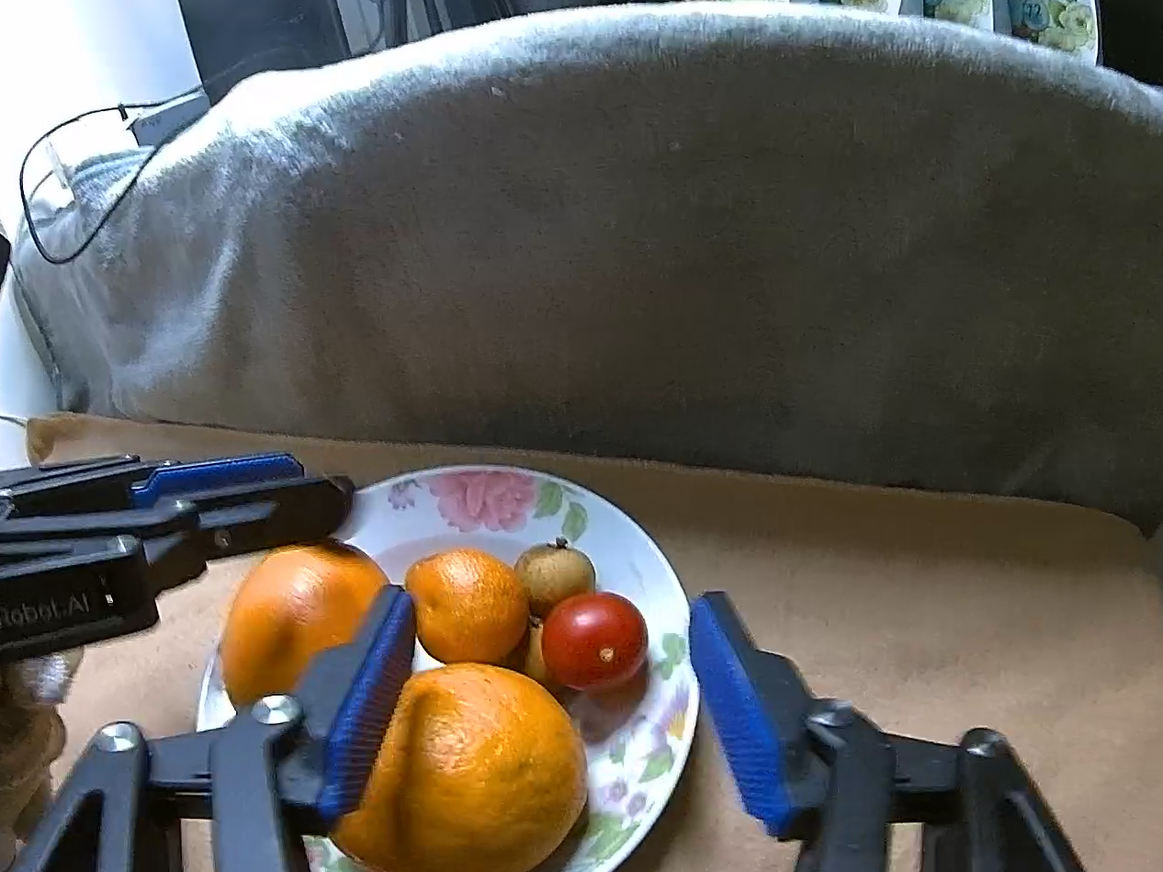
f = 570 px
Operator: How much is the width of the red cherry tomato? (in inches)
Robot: 1.2 inches
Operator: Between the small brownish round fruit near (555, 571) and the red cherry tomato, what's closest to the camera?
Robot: The red cherry tomato
